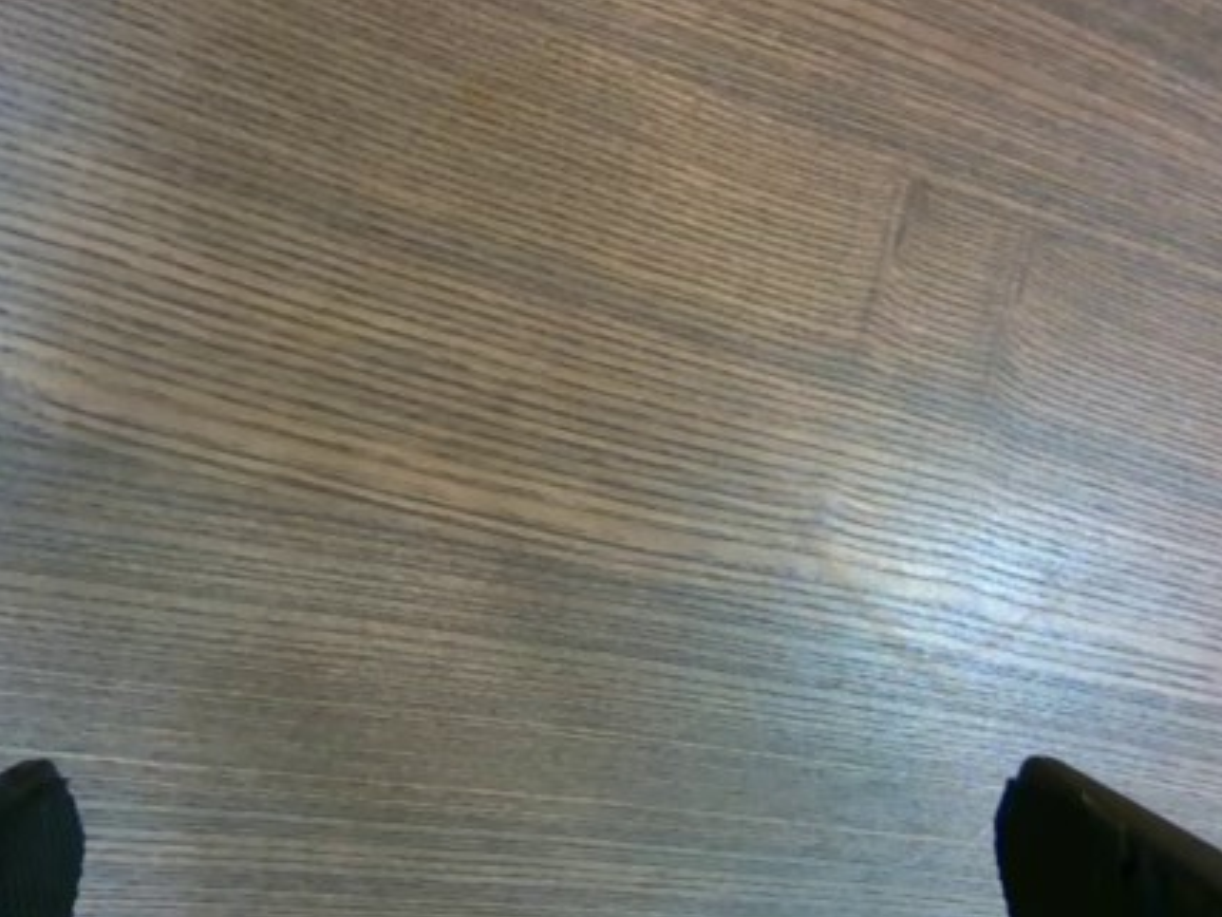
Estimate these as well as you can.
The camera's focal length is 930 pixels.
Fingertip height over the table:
4 in.
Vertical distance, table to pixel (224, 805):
0 in.
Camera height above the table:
7 in.
